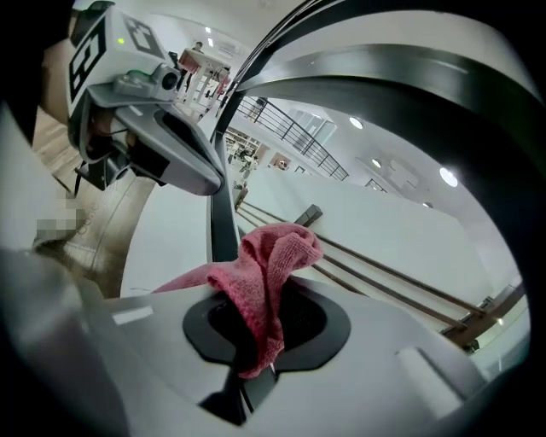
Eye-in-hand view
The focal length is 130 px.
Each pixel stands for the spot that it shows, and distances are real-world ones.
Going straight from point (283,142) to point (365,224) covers 3961 mm.
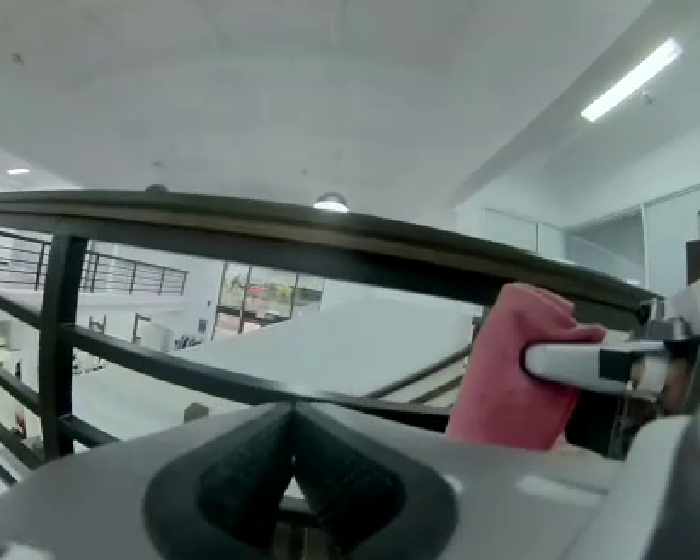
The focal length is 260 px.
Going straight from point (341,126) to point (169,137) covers 2885 mm.
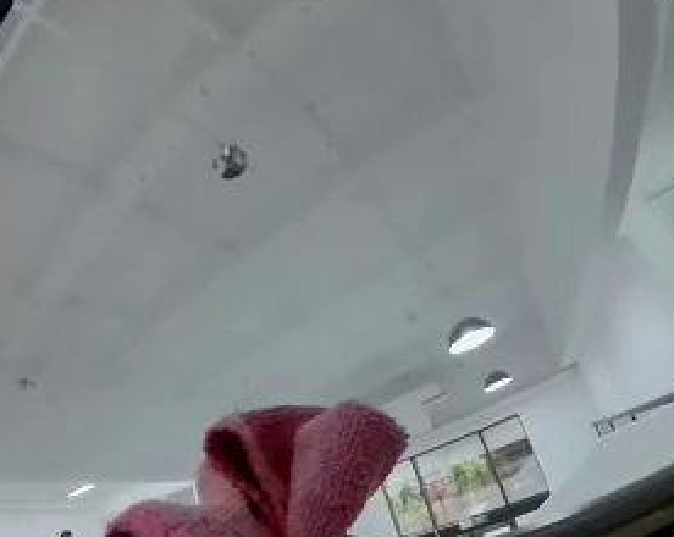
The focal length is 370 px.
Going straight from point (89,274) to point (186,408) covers 2802 mm.
